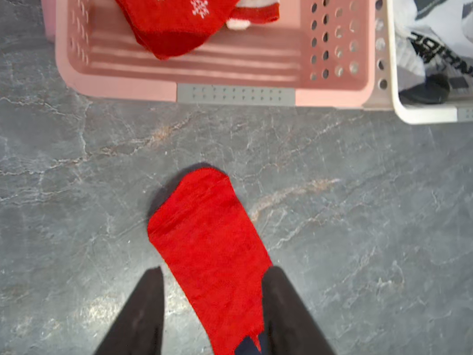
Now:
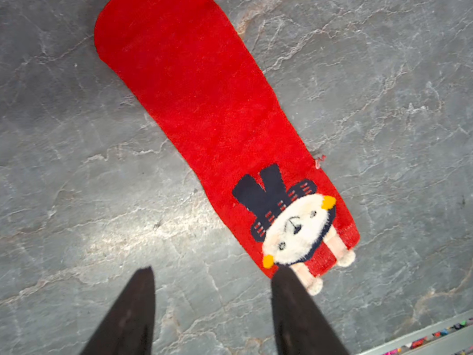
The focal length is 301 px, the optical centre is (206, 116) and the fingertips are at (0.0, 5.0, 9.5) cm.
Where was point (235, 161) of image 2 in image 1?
[239, 325]
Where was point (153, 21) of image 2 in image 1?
[191, 213]
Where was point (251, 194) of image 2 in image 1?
[249, 354]
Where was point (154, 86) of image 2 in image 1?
[185, 262]
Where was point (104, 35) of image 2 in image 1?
[154, 222]
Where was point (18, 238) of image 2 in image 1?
out of view
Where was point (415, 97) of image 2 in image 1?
[384, 273]
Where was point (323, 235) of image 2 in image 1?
out of view
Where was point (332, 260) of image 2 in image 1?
out of view
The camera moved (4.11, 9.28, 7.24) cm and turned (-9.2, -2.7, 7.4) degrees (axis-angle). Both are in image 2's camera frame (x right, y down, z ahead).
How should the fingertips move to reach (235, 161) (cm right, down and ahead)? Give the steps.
Same point in image 1: (239, 325)
Lens distortion: small, but non-square pixels can throw off triangulation
Depth by eye: about 21.6 cm
Right of the camera: about 2.0 cm
Down from the camera: about 3.1 cm
From the fingertips = (right, down, depth) - fingertips = (2.0, 3.1, 21.6) - (0.0, 5.0, 9.5) = (2.0, -1.9, 12.1) cm
If I closed now, would that point be between the fingertips? no
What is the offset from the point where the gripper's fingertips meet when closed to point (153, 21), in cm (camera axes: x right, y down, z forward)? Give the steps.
Same point in image 1: (191, 213)
Lens distortion: small, but non-square pixels can throw off triangulation
Depth by eye: about 19.3 cm
Right of the camera: about -3.4 cm
Down from the camera: about -5.7 cm
From the fingertips = (right, down, depth) - fingertips = (-3.4, -5.7, 19.3) - (0.0, 5.0, 9.5) = (-3.4, -10.7, 9.8) cm
If I closed now, would that point be between the fingertips? no
